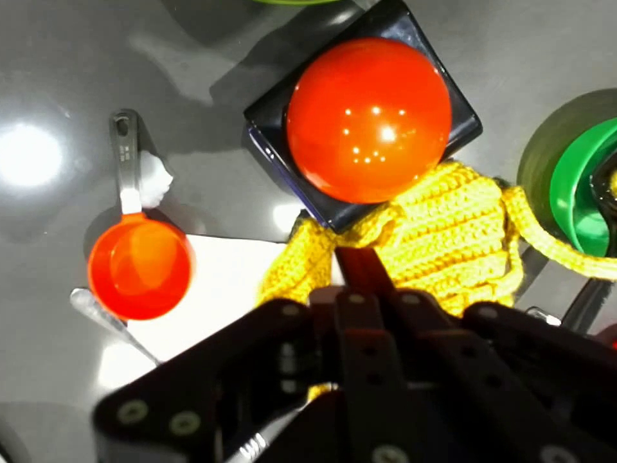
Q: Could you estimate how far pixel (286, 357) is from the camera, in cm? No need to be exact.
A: 12 cm
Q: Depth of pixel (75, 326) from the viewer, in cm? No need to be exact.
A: 39 cm
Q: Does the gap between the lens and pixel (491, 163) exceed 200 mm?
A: Yes
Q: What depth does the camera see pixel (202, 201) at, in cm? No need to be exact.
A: 36 cm
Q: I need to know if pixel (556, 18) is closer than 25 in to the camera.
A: Yes
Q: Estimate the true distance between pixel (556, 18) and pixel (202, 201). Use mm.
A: 281 mm
